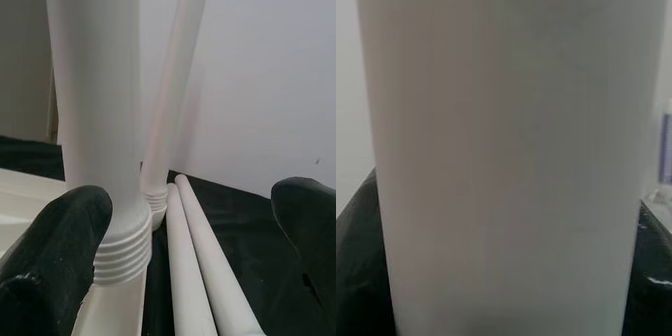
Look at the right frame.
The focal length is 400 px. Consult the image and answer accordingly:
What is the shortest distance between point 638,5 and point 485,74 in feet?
0.076

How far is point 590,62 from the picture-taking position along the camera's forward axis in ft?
0.182

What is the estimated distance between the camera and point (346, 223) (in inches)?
2.54

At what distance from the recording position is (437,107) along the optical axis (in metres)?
0.056

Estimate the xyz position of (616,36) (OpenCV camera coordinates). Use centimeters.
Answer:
(1.5, -1.8, 5.6)

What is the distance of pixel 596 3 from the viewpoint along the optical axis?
53 millimetres

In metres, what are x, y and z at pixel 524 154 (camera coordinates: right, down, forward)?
(0.003, -0.002, 0.058)

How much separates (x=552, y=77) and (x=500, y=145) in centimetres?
1.2

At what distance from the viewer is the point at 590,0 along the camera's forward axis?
0.171 feet

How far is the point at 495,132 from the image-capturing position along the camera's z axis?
57mm

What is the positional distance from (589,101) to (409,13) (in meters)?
0.028

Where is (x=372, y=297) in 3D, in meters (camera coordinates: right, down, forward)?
(-0.019, 0.019, 0.056)

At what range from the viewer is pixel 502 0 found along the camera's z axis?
0.051 m

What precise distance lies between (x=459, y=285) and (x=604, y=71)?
36 millimetres

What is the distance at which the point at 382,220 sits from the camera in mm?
59

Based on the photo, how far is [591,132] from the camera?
5.9cm
